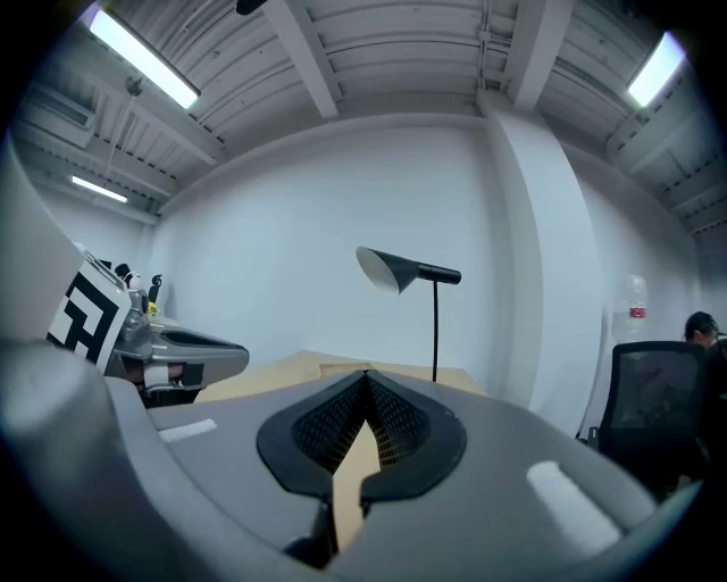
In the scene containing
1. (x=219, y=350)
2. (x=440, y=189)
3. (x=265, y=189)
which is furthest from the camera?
(x=265, y=189)

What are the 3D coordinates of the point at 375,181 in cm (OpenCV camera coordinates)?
(8.0, -78.5, 113.6)

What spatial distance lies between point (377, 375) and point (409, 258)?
976mm

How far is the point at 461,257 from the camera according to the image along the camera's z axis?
93.2 cm

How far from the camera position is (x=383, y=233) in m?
1.07

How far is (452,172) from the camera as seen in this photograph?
1.00 meters

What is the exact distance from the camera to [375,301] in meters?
1.02

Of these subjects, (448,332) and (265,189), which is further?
(265,189)

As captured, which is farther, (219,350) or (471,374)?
(471,374)

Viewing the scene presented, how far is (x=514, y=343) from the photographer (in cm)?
77.1

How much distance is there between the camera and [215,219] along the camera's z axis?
1.61 metres

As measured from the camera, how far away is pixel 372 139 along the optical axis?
3.922 ft

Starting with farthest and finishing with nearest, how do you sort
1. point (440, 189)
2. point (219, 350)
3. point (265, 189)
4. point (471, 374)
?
point (265, 189), point (440, 189), point (471, 374), point (219, 350)

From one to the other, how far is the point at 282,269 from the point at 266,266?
0.18 metres

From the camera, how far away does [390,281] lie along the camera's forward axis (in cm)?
39.4

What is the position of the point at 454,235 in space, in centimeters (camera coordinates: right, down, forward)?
(55.4, -32.3, 95.6)

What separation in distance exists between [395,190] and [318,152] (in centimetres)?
88.1

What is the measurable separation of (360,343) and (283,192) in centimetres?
143.2

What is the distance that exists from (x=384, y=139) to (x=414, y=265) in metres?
1.41

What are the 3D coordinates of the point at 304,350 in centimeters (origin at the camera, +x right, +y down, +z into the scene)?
(-40.7, 42.6, 110.1)

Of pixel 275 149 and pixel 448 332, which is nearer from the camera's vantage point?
pixel 448 332

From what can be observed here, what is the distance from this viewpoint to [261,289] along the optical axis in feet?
4.19

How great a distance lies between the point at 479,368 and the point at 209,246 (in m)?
2.77
